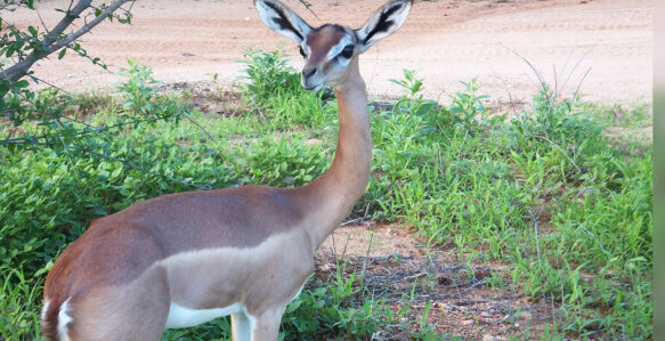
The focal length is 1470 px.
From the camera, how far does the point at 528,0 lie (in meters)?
22.8

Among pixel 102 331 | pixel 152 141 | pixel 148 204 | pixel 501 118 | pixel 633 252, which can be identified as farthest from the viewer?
pixel 501 118

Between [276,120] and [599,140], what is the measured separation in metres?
2.82

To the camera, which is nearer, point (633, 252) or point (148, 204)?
point (148, 204)

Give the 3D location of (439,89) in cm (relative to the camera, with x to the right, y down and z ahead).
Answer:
(105, -80, 1450)

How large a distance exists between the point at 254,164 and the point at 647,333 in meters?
3.88

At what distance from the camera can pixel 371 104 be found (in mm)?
12823

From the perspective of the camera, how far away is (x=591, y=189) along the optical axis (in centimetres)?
908

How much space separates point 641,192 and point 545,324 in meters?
1.69

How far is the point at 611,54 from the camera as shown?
53.8 ft

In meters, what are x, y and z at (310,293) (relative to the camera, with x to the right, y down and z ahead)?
(-0.11, 0.61, 7.29)

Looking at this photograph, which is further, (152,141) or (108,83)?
(108,83)

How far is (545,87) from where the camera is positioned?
11.2 metres

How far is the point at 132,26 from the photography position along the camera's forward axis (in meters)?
20.5

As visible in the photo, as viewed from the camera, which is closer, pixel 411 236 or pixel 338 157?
pixel 338 157

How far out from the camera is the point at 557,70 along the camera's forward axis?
15108mm

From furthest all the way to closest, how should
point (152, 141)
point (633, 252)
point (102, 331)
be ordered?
point (152, 141) → point (633, 252) → point (102, 331)

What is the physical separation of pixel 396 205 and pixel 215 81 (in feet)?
17.9

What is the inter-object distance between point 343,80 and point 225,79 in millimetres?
9518

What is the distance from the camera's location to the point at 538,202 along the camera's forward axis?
9210mm

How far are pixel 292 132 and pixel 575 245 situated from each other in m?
4.00

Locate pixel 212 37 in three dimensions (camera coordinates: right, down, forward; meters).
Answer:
(-1.60, -1.78, 19.65)

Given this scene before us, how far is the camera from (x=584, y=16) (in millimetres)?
20361
